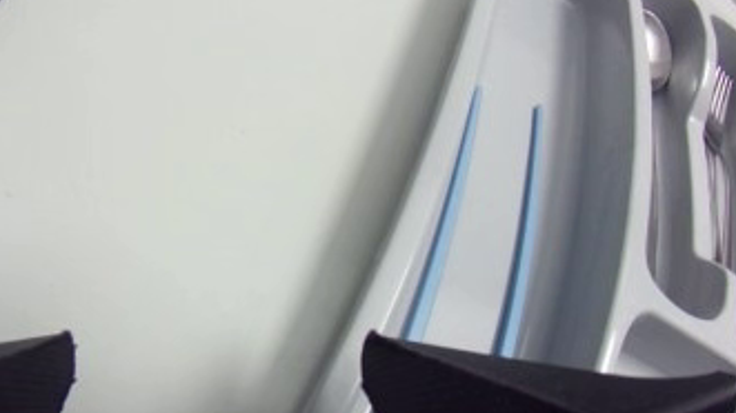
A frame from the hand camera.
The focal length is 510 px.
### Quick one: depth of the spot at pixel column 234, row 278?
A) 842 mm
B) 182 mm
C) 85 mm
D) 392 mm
B

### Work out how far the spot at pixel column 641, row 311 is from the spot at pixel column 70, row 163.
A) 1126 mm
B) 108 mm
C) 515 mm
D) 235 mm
D

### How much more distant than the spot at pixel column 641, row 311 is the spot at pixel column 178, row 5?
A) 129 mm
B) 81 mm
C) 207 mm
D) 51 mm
B

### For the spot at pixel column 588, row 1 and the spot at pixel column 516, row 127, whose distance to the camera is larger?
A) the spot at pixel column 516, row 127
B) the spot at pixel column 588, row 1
B

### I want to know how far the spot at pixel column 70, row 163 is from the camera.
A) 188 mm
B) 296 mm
A

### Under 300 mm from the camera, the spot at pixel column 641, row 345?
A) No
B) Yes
B

